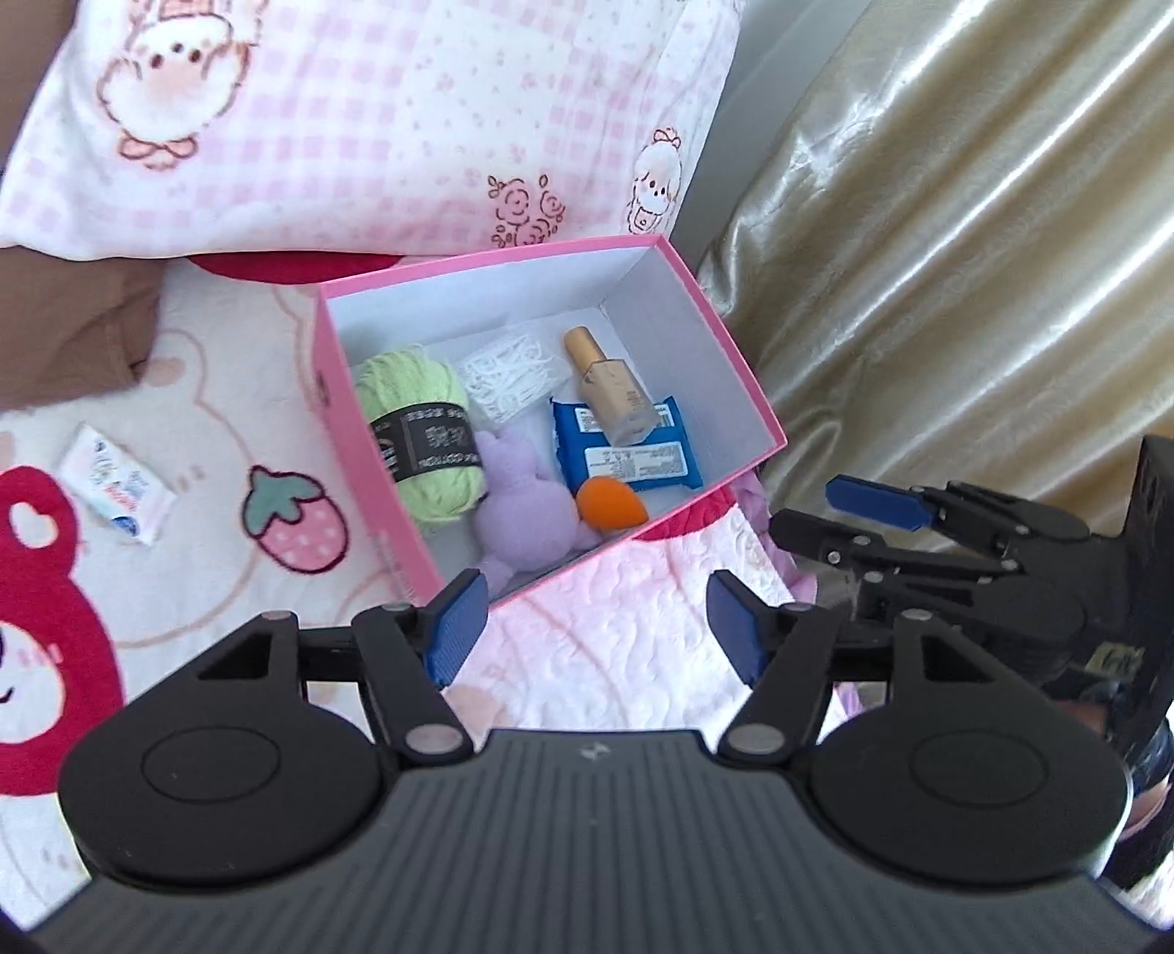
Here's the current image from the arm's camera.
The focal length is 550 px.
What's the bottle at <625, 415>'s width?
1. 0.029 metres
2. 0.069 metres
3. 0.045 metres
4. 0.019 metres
3.
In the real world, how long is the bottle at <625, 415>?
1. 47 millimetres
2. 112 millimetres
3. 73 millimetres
2.
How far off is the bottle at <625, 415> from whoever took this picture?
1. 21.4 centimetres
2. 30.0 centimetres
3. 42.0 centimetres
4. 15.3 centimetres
3.
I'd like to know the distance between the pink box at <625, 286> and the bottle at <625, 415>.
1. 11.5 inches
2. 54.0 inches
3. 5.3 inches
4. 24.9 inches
3.
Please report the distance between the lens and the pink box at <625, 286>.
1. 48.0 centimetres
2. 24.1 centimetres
1.
